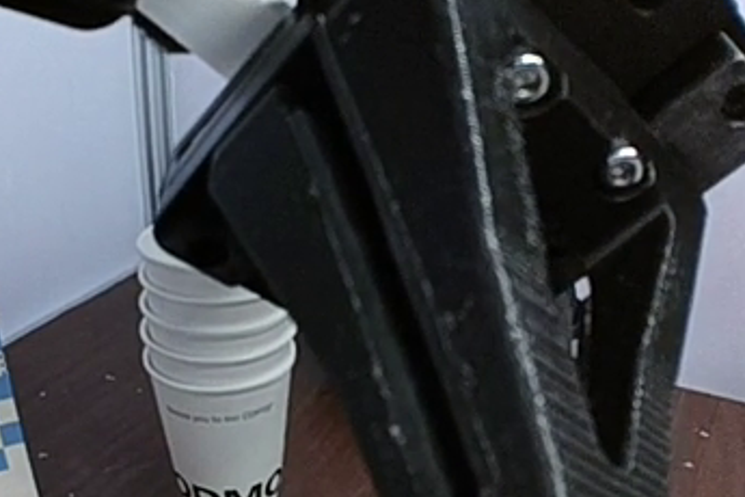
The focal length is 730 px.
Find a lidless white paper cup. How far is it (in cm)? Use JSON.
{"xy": [223, 437], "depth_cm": 39.9}
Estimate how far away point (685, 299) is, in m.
0.091
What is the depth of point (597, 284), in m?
0.099
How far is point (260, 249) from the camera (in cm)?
9.5
